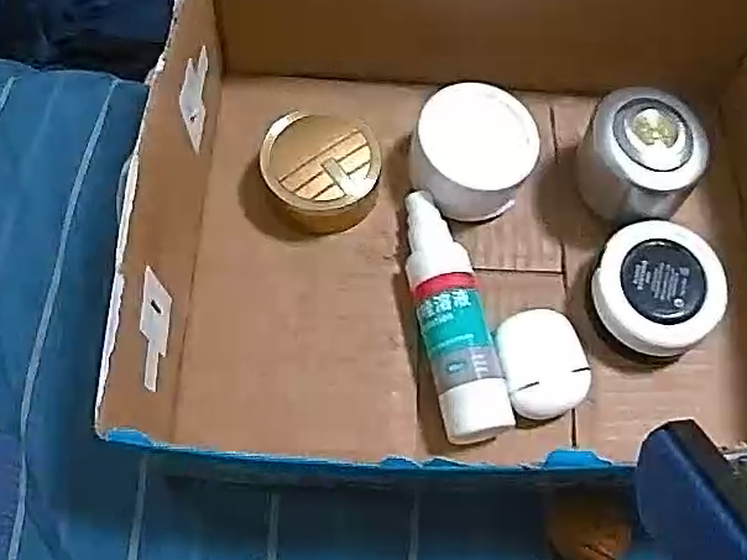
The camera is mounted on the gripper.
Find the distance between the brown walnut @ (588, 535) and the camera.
313 mm
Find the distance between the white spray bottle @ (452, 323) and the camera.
349 mm
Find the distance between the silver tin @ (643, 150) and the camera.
363 mm
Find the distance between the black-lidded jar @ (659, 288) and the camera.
355 mm
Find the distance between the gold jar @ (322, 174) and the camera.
386 mm
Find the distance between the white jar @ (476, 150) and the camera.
384 mm
